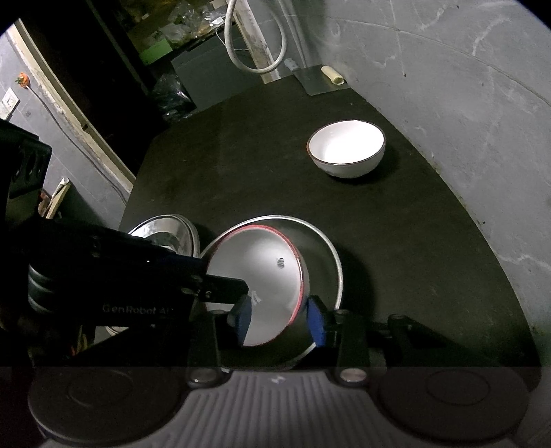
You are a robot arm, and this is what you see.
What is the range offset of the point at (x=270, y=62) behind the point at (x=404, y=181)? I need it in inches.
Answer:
18.0 inches.
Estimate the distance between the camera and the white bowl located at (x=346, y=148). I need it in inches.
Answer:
11.3 inches.
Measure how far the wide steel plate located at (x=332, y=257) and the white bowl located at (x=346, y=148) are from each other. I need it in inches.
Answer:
6.8 inches.
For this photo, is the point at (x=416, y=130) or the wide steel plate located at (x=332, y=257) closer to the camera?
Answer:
The wide steel plate located at (x=332, y=257).
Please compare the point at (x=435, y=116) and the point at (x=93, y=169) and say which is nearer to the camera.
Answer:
The point at (x=435, y=116).
